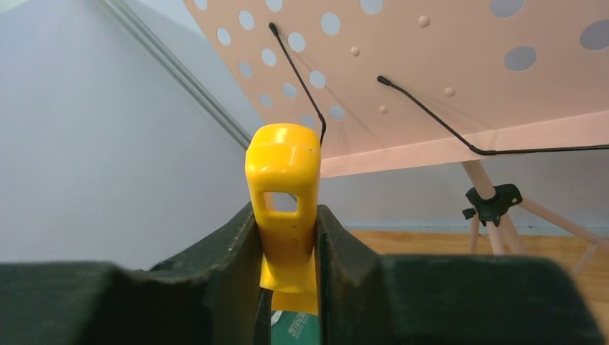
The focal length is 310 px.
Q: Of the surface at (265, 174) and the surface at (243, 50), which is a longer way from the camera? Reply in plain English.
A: In terms of distance to the camera, between the surface at (265, 174) and the surface at (243, 50) the larger belongs to the surface at (243, 50).
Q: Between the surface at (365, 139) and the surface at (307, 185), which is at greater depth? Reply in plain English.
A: In this photo, of the surface at (365, 139) and the surface at (307, 185), the more distant one is the surface at (365, 139).
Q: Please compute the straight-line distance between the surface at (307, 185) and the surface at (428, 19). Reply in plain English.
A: Measured point to point, the surface at (307, 185) and the surface at (428, 19) are 0.206 m apart.
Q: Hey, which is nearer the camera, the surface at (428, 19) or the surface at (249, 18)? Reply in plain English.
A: Of the surface at (249, 18) and the surface at (428, 19), the one nearer the lens is the surface at (428, 19).
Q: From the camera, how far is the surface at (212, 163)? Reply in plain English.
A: Measured from the camera, the surface at (212, 163) is 0.815 m away.
